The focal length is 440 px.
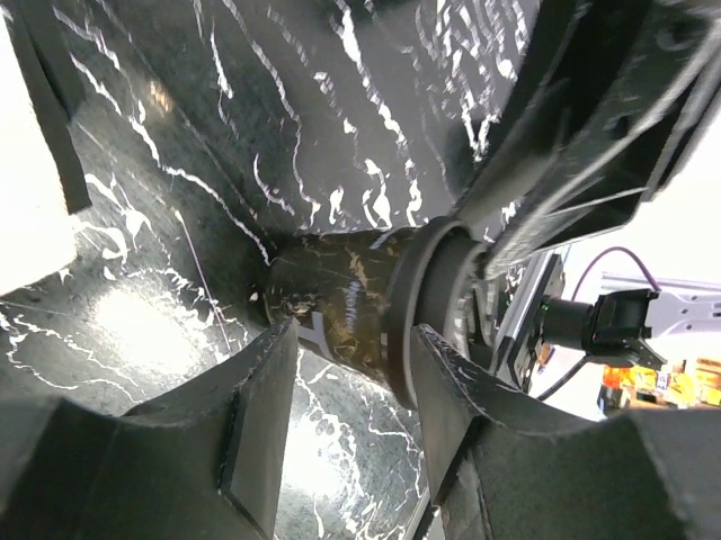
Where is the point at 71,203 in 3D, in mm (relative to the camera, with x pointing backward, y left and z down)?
(-152, 102, -25)

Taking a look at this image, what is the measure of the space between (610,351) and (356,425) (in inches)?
14.03

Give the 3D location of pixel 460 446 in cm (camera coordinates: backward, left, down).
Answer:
(-8.1, -1.8, 3.2)

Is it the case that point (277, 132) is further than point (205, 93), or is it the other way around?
point (277, 132)

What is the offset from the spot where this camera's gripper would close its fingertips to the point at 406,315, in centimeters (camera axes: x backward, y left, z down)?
(-2.3, -1.9, -0.3)

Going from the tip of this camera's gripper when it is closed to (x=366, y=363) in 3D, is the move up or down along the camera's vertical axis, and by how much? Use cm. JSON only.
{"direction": "down", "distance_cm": 2.0}

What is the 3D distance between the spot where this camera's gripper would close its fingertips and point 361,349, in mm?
43

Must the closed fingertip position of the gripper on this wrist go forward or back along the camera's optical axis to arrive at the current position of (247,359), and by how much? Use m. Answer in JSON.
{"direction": "back", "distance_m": 0.046}

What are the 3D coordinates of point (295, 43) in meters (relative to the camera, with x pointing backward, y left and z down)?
(-0.241, 0.037, -0.127)

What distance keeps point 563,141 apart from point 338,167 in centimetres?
13.0

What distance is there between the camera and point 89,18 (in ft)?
0.54

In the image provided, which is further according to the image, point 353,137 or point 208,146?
point 353,137

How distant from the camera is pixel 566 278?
2.222 feet

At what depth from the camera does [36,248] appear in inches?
5.76

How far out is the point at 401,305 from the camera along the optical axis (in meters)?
0.17

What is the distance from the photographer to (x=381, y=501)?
362mm

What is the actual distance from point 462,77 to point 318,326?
0.29m

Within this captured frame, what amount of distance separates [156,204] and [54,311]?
5.9cm

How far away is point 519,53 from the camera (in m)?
0.47

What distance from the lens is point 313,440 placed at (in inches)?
11.39

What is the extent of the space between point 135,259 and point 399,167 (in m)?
0.20

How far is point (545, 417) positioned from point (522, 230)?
5.30 inches

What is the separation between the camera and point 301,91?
248 millimetres

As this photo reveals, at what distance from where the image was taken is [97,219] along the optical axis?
0.18 m

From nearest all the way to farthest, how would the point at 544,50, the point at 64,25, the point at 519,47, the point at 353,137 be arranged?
the point at 64,25 < the point at 544,50 < the point at 353,137 < the point at 519,47

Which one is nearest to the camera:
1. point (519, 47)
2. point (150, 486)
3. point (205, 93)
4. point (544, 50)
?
point (150, 486)
